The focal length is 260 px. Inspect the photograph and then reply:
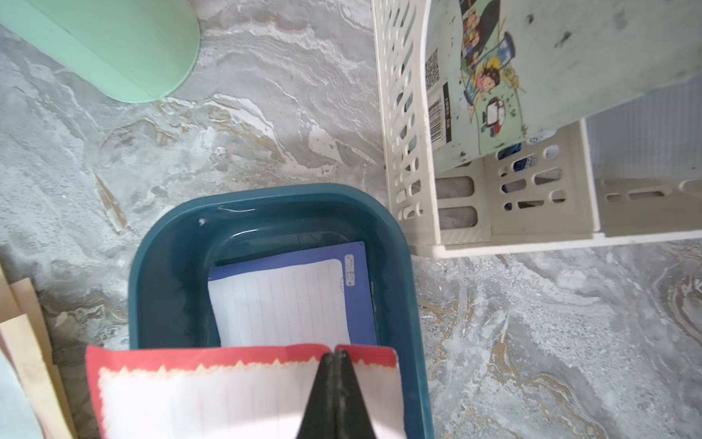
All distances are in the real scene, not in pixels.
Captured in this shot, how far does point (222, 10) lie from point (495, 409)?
0.398 metres

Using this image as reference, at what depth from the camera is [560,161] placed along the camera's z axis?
157mm

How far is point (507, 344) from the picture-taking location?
0.733ft

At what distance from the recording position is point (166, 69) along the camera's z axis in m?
0.196

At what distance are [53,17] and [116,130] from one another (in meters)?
0.097

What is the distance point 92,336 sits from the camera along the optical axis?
201 millimetres

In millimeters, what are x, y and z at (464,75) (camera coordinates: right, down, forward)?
(68, -82, 161)

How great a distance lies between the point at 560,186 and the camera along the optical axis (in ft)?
0.518

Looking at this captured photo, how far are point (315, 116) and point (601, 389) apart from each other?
0.320 metres

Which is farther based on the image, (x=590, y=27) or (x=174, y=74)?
(x=174, y=74)

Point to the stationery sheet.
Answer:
[202, 400]

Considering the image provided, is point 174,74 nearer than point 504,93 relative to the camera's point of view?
No

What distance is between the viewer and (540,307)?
22.8cm

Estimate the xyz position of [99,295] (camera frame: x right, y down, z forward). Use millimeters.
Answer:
(-210, 59, 204)

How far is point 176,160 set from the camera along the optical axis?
0.216m

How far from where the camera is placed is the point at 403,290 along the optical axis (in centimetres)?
15.3

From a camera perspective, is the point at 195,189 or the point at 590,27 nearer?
the point at 590,27

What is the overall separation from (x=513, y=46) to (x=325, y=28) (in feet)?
0.548
